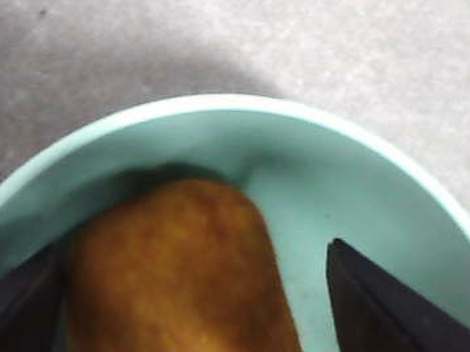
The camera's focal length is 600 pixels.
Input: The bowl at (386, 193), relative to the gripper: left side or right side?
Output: right
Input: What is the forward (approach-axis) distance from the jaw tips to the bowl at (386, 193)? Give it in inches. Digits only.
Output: 0.4
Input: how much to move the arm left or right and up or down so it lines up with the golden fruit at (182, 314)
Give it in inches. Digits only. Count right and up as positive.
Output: [-0.1, -0.2]
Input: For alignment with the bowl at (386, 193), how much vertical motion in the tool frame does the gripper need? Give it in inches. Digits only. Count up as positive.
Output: 0.4
